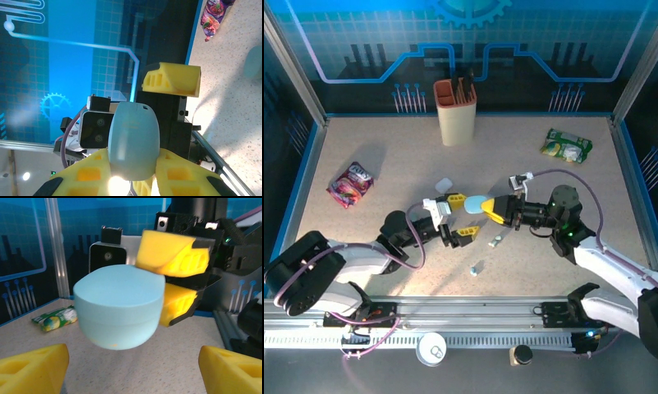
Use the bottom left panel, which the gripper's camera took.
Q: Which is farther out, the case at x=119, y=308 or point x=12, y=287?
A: Point x=12, y=287
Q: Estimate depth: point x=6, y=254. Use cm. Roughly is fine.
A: ~57 cm
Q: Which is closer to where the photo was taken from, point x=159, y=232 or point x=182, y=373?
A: Point x=159, y=232
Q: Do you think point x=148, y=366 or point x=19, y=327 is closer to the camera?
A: Point x=148, y=366
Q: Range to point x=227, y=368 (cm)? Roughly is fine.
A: ~7 cm
